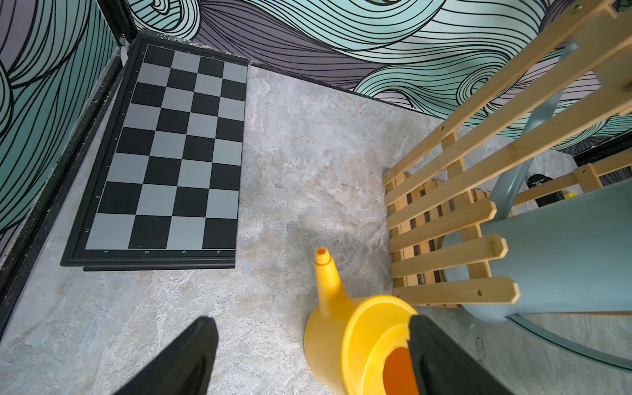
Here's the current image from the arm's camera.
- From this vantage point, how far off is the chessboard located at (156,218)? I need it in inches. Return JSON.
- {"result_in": 9.8}
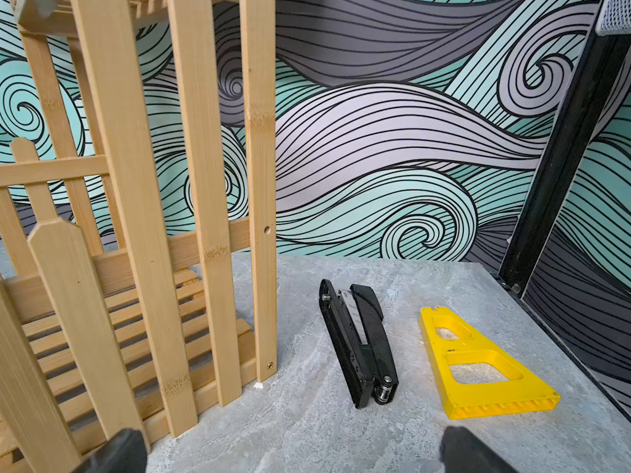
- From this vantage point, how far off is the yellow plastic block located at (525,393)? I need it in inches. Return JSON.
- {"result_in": 10.0}
